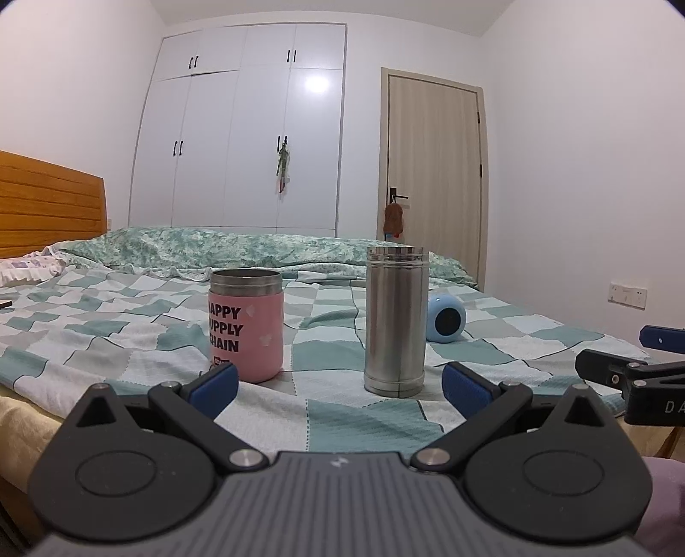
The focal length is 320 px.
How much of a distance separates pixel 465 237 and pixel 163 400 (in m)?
2.610

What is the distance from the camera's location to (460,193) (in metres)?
2.381

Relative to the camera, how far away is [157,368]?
0.286 metres

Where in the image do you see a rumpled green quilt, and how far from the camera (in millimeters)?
[257,249], 1189 millimeters

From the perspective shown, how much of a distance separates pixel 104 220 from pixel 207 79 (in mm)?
1417

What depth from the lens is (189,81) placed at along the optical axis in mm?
2091

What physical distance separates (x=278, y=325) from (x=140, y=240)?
3.925 ft

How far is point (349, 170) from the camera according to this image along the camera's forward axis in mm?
2299

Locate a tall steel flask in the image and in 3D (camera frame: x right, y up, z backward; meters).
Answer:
(395, 321), at (0.052, -0.034, -0.301)

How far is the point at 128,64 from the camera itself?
1673mm

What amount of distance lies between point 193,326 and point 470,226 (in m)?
2.420

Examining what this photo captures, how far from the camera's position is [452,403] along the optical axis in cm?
12.8

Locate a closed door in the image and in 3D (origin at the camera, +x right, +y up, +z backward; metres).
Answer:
(433, 172), at (0.728, 0.901, -2.345)

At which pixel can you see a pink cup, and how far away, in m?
(246, 326), 0.301 m

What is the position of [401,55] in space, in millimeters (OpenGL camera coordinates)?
(525, 1981, -2199)

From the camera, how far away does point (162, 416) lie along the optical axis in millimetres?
77

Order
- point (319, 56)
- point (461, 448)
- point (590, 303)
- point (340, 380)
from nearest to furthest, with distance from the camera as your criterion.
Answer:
point (461, 448) < point (340, 380) < point (590, 303) < point (319, 56)

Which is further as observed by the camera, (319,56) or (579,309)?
(319,56)

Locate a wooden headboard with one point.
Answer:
(47, 206)

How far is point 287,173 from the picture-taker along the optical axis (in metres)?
2.264

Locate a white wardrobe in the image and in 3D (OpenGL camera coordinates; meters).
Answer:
(240,129), at (-0.779, 1.220, -2.190)

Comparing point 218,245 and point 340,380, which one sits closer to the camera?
point 340,380

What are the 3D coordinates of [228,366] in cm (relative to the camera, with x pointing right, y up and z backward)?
(-4.9, -3.5, -13.2)
